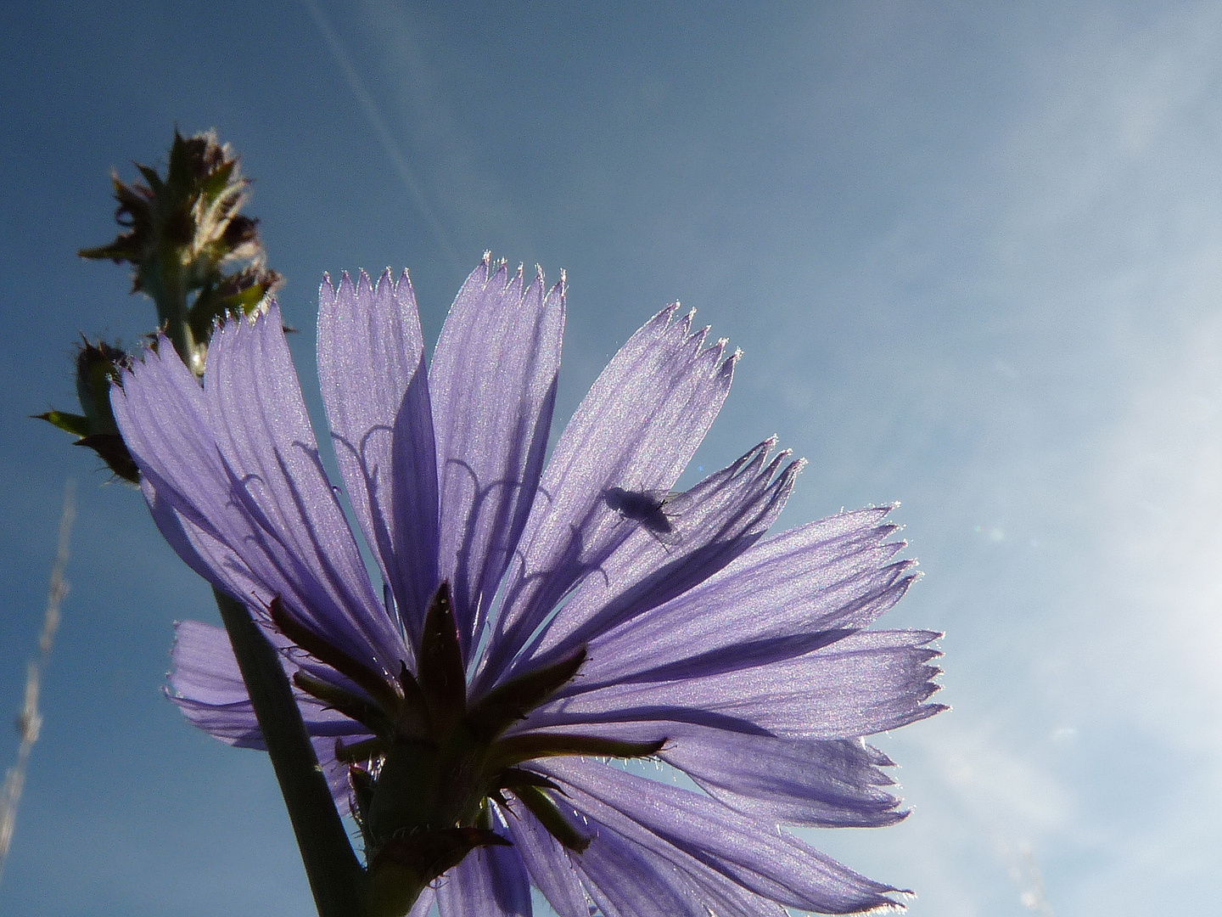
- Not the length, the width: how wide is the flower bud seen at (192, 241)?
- 0.9 centimetres
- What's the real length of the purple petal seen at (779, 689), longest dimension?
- 1.8 centimetres
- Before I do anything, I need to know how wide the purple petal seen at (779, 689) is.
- 0.4 centimetres
